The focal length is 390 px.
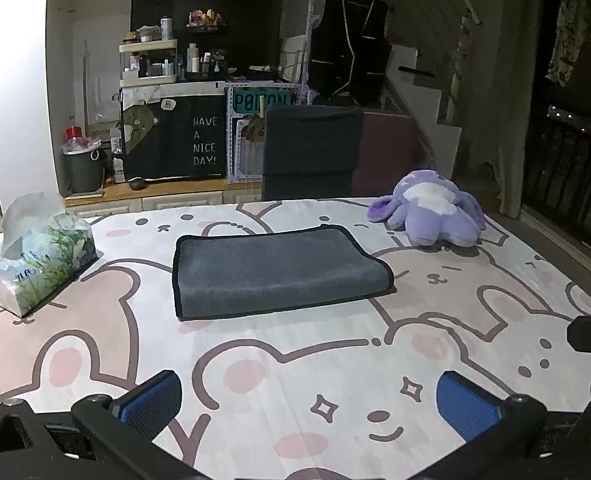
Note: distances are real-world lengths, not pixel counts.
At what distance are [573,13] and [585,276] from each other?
1725mm

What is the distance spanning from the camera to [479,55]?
8.605ft

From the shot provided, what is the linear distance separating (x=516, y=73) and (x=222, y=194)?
8.187ft

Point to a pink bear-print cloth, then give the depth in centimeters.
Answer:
(310, 347), 43.5 centimeters

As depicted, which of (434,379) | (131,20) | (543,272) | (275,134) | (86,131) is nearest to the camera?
(434,379)

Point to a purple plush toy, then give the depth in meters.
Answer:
(432,214), 0.657 meters

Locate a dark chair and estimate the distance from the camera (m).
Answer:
(310, 152), 1.399 m

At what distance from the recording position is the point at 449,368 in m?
0.413

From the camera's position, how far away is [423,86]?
7.416 feet

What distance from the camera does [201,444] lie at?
12.15 inches

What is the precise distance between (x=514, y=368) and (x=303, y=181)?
3.701ft

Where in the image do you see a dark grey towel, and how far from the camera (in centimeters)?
(276, 271), 54.9 centimeters

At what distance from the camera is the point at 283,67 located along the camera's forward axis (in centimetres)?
234.2

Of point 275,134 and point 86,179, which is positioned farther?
point 86,179

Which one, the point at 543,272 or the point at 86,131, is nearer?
the point at 543,272

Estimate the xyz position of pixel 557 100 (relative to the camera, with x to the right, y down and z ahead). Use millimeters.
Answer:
(2012, -1160, 2388)

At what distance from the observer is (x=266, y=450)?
0.309 metres

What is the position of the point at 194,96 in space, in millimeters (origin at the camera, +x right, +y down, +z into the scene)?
(-566, -820, 2035)

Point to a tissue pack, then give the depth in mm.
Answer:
(40, 256), 450 mm

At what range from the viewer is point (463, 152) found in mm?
3014

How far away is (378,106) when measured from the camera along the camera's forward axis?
2248mm

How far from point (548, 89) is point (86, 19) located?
10.953 feet
